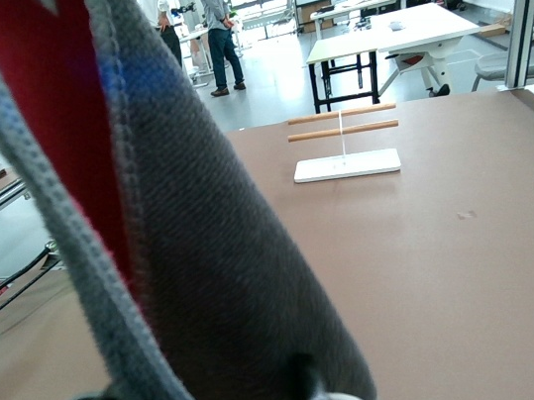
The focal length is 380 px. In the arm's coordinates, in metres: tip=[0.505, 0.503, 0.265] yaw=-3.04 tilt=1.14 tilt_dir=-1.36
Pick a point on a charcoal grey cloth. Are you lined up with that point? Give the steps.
Charcoal grey cloth: pixel (232, 299)
Where the gripper would land if it went straight down: (223, 370)
Error right in the image ≈ 0.017 m
Error up in the image ≈ -0.012 m, ignoring height (the point only appears above the landing spot because of the viewpoint)
Image right, in the arm's axes = (cos(yaw), sin(yaw)) = (cos(-3.04), sin(-3.04)) = (-0.995, -0.101)
Image up, in the arm's axes = (-sin(yaw), cos(yaw)) = (0.101, -0.995)
Move = error right · image right + error up · image up = 0.017 · (-0.995, -0.101) + (-0.012) · (0.101, -0.995) = (-0.018, 0.010) m
Goal = tip + move = (0.505, 0.503) + (-0.018, 0.010) = (0.487, 0.513) m
Distance to move = √((-0.018)² + 0.010²) = 0.021 m
Lined up (within 0.02 m)? 0.021 ≥ 0.02, so no
